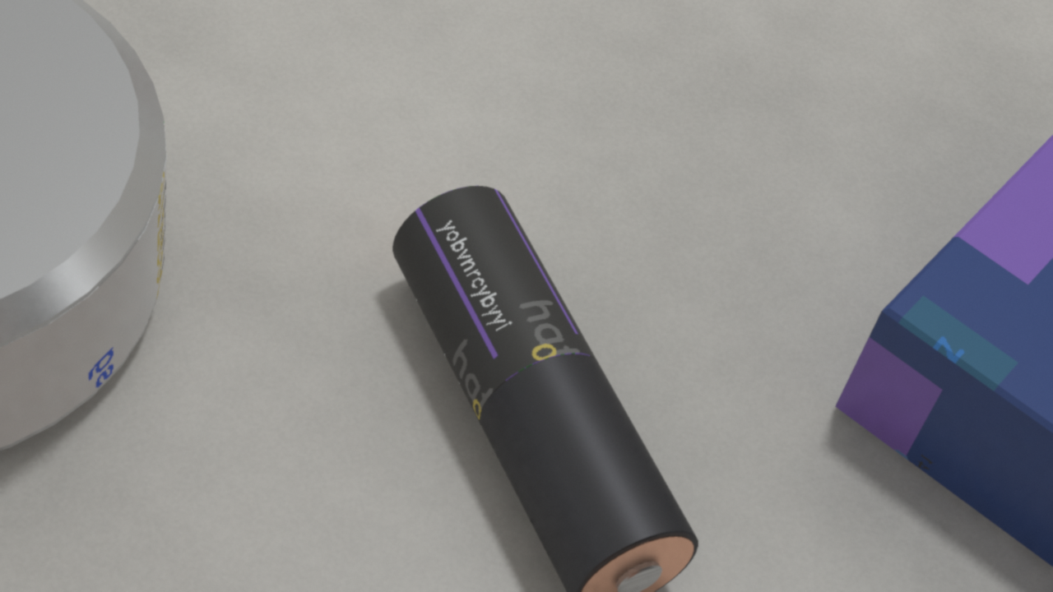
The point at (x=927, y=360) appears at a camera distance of 316 mm.
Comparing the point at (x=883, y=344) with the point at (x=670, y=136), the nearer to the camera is the point at (x=883, y=344).
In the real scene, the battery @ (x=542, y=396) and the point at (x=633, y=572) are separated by 30 mm, point to point.
